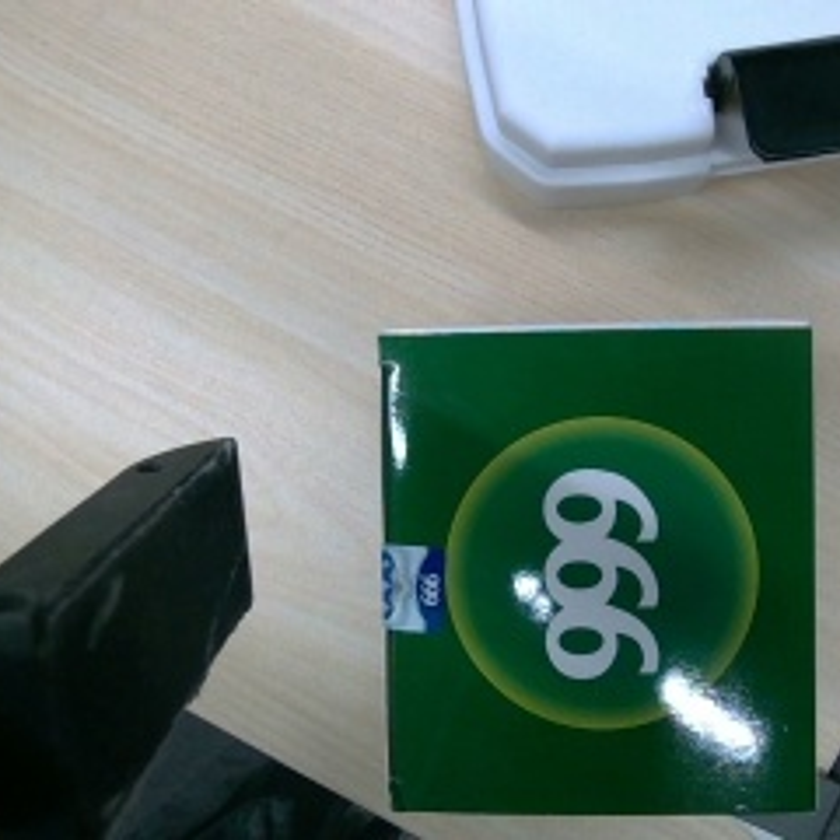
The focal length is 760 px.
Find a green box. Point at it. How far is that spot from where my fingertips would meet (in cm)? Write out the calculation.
Where the fingertips would meet: pixel (580, 464), depth ≈ 11.2 cm
Green box: pixel (600, 446), depth ≈ 13.0 cm
Forward = object depth - fingertip depth = 13.0 - 11.2 = 1.8 cm
Right of the fingertips ≈ 0.5 cm
Down from the fingertips ≈ -0.2 cm
Straight-line distance = √(forward² + right² + down²) = √(1.8² + 0.5² + (-0.2)²) = 1.9 cm
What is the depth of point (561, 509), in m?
0.13
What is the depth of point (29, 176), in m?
0.21
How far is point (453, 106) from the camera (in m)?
0.21
